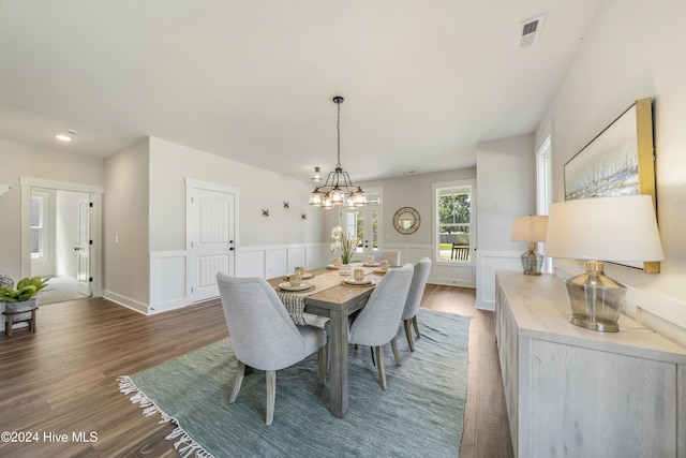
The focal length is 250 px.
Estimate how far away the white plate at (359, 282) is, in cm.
215.9
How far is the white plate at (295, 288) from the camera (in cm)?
198.3
